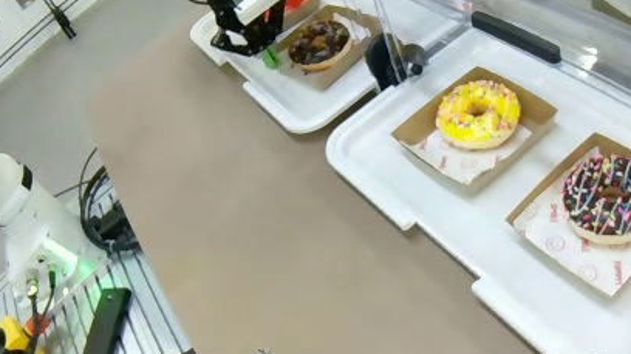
Question: Toward the yellow donut at (480, 110): must the sprinkled donut at (610, 190) shift left or right in the frame?
Answer: Left

Question: In terms of width, is the yellow donut at (480, 110) smaller than 40 mm? (Y/N)
Answer: N

Question: On screen, is the yellow donut at (480, 110) positioned down or up compared with the sprinkled donut at (610, 190)?
Answer: Up

